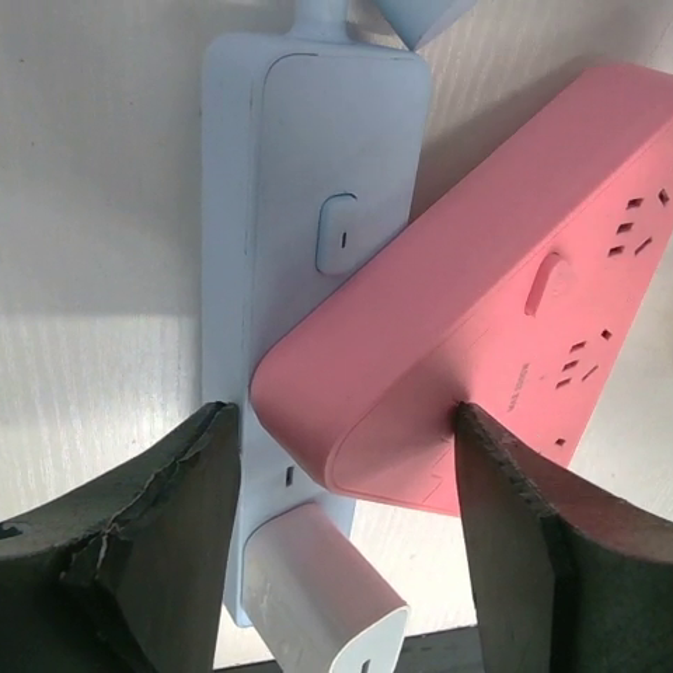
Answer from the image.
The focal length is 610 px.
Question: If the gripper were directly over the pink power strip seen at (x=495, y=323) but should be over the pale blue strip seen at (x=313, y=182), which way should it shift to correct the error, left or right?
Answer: Left.

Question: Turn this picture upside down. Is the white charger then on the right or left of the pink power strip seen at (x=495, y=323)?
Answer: Right.

